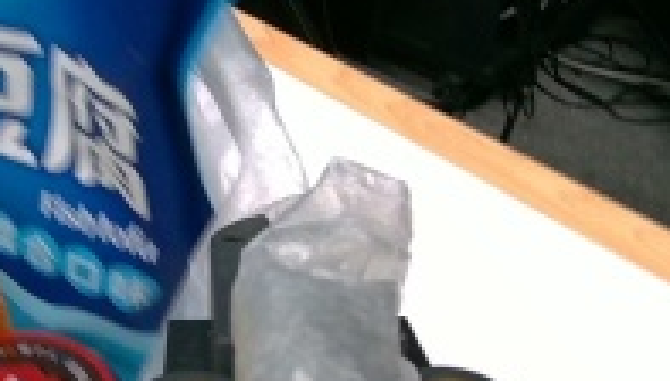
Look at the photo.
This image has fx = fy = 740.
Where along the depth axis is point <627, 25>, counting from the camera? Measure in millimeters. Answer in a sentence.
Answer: The z-distance from the camera to point <627, 25> is 1991 mm.
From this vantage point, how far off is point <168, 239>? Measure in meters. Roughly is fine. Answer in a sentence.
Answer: The z-distance from the camera to point <168, 239> is 0.18 m.
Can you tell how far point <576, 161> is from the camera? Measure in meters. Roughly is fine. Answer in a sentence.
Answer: From the viewpoint of this photo, point <576, 161> is 1.59 m away.
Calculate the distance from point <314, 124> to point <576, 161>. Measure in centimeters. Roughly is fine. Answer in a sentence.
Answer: From point <314, 124> to point <576, 161> it is 125 cm.
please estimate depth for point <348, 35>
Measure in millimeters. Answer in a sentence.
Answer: The range from the camera to point <348, 35> is 1655 mm.
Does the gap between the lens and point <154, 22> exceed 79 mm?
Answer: yes
